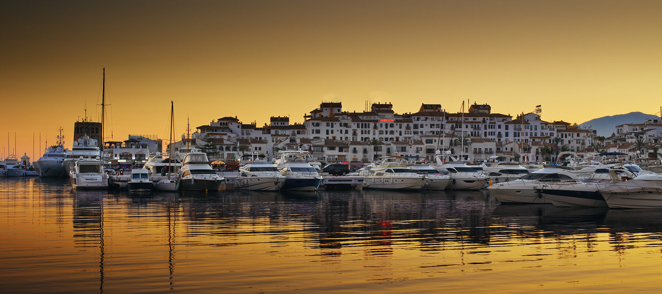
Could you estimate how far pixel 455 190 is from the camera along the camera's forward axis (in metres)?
48.6

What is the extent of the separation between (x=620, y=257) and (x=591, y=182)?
15204 mm

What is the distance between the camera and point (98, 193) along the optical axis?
139 ft

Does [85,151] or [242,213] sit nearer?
[242,213]

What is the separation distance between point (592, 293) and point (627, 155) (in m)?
73.3

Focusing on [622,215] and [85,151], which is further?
[85,151]

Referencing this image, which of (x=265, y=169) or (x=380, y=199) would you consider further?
(x=265, y=169)

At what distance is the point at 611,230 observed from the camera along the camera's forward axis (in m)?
21.0

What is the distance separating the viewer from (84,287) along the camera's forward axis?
11641 millimetres

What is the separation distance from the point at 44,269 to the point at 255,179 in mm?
31885

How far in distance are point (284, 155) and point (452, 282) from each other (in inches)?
1613

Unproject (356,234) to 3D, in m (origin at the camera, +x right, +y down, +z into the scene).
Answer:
(0.97, 3.28, 20.12)

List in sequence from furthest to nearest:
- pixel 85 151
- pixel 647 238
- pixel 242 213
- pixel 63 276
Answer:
pixel 85 151
pixel 242 213
pixel 647 238
pixel 63 276

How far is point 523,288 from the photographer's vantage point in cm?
1180

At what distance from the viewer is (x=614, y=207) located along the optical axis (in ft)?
92.0

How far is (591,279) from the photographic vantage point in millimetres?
12852

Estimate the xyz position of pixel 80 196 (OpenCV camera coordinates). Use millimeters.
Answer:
(-18014, 3582, 38531)

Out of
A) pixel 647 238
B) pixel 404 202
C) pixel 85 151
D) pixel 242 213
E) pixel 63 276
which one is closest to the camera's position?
pixel 63 276

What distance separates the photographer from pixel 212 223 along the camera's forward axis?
23391mm

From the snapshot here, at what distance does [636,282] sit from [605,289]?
4.31 feet

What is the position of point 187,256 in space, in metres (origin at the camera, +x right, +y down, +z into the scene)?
(-4.09, 3.12, 15.28)

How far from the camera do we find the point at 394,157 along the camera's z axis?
66438 millimetres

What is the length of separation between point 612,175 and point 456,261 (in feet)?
62.5
